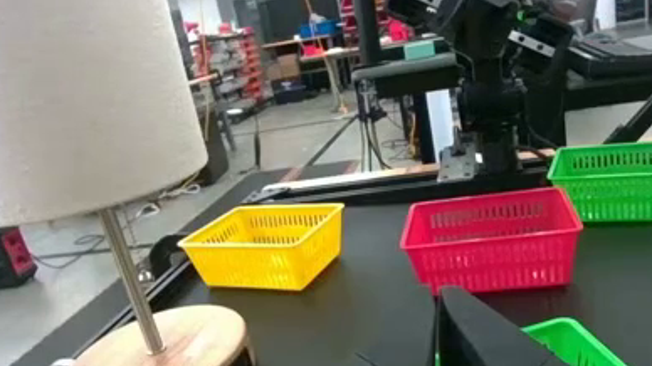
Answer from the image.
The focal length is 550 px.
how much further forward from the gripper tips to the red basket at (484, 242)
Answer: 35 cm
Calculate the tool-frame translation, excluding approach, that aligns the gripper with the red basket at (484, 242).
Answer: Right 8 cm, then down 13 cm
